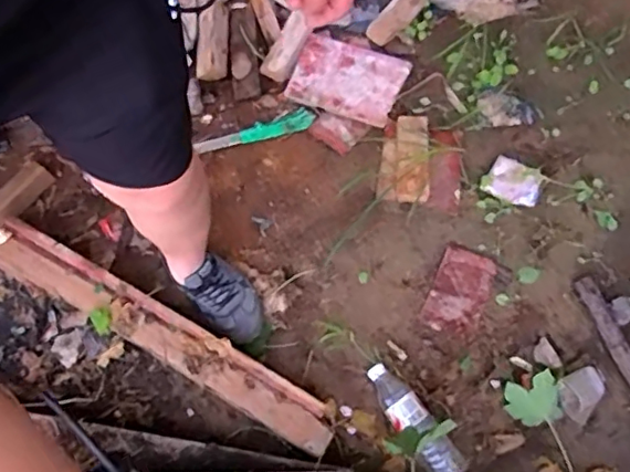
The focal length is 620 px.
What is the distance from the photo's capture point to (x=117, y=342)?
1.145 meters

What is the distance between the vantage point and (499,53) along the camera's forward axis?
1.334 meters

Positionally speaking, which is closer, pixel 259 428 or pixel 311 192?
pixel 259 428

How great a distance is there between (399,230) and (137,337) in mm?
539

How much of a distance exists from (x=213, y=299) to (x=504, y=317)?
1.799 feet

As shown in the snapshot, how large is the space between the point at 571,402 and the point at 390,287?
0.373 m

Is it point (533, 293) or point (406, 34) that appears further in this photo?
point (406, 34)

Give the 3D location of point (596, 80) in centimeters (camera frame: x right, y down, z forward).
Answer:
(61.3, -34.3, 132.6)

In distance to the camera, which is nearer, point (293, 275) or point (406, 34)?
point (293, 275)

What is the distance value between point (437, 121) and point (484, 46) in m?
0.199

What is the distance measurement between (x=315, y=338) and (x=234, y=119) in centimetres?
49.5

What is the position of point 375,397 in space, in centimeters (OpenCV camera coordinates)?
(10.7, 28.5, 112.9)

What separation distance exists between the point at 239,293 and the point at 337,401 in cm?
26.5

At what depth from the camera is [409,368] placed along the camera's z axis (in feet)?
3.724

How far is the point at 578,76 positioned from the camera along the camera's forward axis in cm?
133.7

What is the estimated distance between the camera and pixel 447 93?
1.326 meters

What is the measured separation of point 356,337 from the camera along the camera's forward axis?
1144 mm

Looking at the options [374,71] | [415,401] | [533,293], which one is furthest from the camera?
[374,71]

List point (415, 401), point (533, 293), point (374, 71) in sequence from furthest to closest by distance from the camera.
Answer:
point (374, 71) > point (533, 293) > point (415, 401)

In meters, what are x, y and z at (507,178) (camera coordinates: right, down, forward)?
(0.390, -0.119, 1.244)

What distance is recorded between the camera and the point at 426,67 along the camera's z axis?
4.368 feet

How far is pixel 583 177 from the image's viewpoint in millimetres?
1261

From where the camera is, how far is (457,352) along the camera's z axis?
115.0cm
